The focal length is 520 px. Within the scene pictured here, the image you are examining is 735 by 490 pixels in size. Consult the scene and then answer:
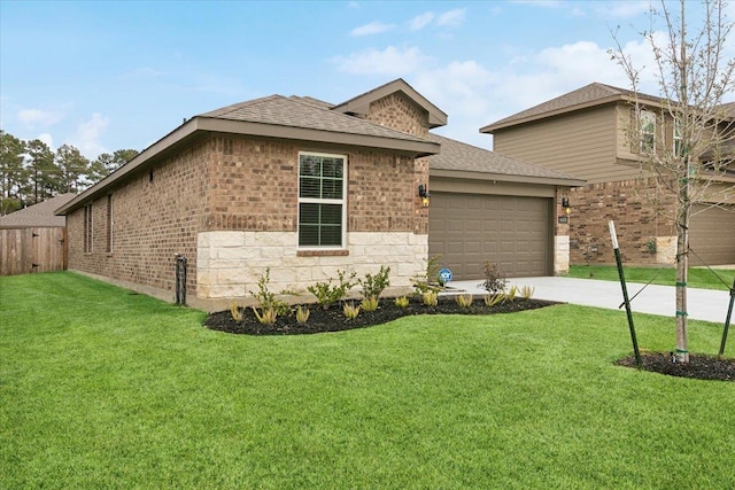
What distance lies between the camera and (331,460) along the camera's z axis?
3088 millimetres

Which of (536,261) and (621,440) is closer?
(621,440)

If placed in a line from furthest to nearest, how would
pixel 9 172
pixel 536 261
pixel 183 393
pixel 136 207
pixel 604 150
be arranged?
pixel 9 172 > pixel 604 150 > pixel 536 261 > pixel 136 207 > pixel 183 393

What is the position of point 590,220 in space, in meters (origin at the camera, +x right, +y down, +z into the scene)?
(7.97, -0.86, 18.67)

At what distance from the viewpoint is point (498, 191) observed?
14188 mm

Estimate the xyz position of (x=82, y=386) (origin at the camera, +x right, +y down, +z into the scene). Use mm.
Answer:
(-2444, 1210, 4480)

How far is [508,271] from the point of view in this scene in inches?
572

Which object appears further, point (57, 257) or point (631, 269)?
point (57, 257)

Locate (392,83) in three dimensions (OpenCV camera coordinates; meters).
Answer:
(0.62, -4.07, 13.16)

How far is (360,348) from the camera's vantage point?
5.61m

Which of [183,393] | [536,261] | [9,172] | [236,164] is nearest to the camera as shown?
[183,393]

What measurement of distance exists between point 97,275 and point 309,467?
15250 mm

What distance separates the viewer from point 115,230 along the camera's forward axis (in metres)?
14.2

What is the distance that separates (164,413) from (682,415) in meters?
3.73

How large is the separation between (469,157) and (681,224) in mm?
10432

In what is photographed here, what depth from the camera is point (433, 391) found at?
425 cm

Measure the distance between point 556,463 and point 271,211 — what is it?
6.31m

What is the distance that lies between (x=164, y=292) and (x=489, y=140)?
18189 mm

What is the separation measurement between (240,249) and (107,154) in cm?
6088

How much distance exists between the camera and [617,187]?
58.1 ft

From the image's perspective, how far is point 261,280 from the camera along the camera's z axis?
319 inches

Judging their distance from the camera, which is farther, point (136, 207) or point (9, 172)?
point (9, 172)

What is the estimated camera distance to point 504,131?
22406 mm
